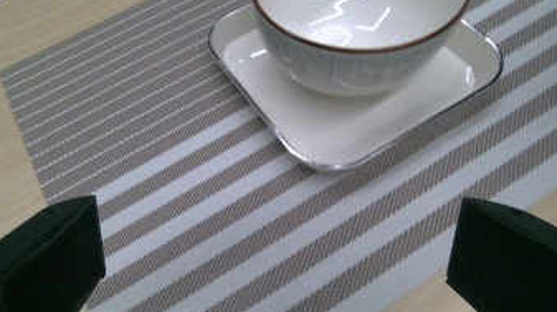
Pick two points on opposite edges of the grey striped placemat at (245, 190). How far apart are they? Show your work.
Real size ≈ 30.3 cm
Opposite edges: (43, 190), (549, 190)
Size in pixels = 549 - 43 = 506 px
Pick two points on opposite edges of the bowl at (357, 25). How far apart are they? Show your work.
Real size ≈ 9.2 cm
Opposite edges: (265, 44), (443, 44)
Size in pixels = 443 - 265 = 178 px
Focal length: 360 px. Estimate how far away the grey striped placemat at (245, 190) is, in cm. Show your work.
Depth = focal length · real size / size in pixels = 360 · 30.3 / 506 = 21.6 cm
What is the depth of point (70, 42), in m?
0.30
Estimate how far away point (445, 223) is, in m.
0.20
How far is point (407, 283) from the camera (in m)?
0.18
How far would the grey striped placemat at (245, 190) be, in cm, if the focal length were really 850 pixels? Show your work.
Depth = focal length · real size / size in pixels = 850 · 30.3 / 506 = 50.9 cm
